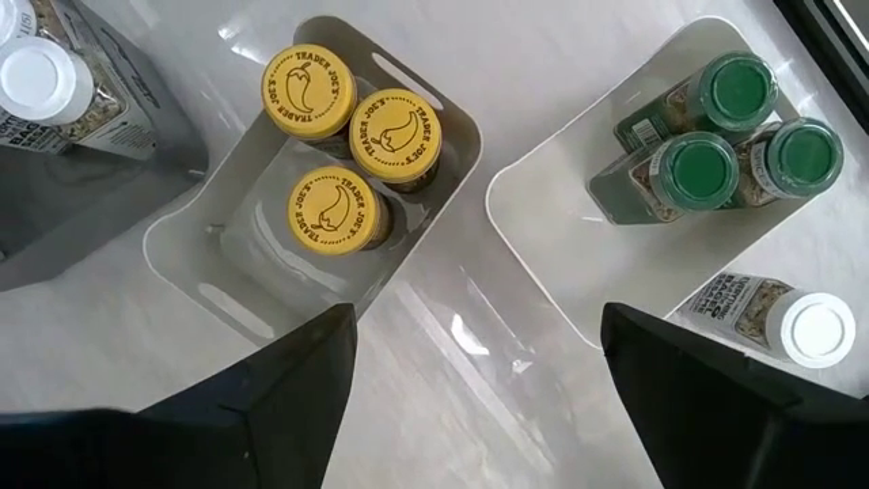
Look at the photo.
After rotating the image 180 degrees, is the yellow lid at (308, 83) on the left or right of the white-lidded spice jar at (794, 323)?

Right.

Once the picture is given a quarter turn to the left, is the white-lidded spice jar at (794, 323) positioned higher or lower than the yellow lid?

Higher.

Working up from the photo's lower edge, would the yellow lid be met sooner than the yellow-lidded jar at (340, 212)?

No.

